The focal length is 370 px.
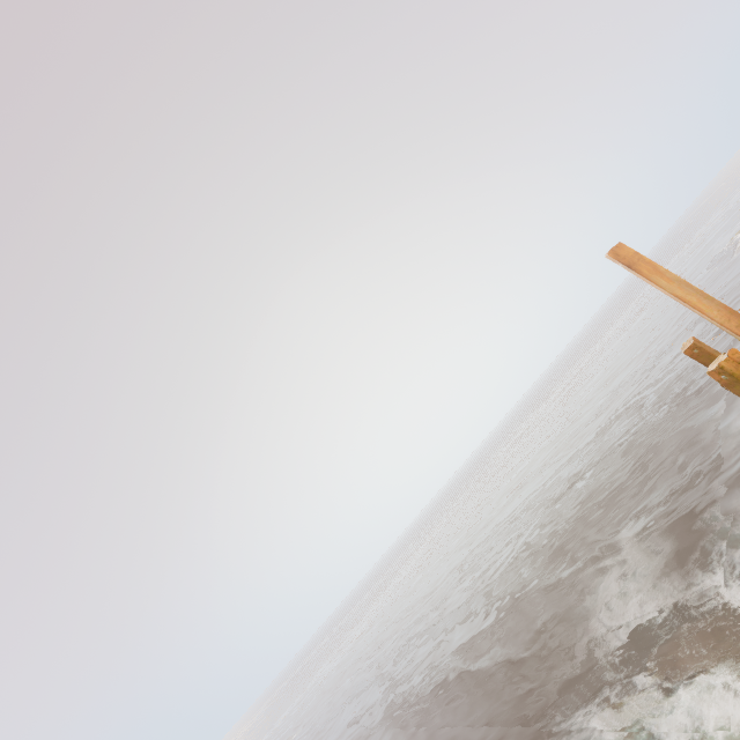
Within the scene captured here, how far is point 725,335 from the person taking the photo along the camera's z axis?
62.1 feet

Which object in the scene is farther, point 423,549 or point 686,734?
point 423,549

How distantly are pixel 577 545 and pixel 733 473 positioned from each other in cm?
689

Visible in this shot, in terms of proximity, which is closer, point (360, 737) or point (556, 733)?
point (556, 733)

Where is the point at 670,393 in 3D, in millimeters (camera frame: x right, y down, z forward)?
(15839, 1251, 19531)

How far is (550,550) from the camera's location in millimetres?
17328

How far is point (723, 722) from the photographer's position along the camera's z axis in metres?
5.35

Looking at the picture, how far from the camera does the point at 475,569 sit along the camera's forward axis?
26828 mm

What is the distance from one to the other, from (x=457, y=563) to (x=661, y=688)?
3046cm

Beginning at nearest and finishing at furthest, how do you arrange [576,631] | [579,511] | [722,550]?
[722,550] → [576,631] → [579,511]

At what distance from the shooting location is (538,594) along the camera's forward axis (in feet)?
49.2

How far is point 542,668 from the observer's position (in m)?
11.0

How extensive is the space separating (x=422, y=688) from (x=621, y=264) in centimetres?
2100

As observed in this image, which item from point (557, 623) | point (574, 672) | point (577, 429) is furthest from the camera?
point (577, 429)

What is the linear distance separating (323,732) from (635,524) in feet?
104

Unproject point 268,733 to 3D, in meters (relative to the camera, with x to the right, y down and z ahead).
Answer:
(-17.71, 63.64, 64.75)

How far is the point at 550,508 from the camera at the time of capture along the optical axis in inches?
881

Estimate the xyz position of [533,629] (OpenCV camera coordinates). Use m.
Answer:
(5.85, 9.28, 13.23)

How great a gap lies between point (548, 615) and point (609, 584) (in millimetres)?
2920

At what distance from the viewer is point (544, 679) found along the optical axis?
10609mm

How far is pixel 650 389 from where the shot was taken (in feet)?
76.3

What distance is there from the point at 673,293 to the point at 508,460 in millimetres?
63346

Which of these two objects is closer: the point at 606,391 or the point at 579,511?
the point at 579,511
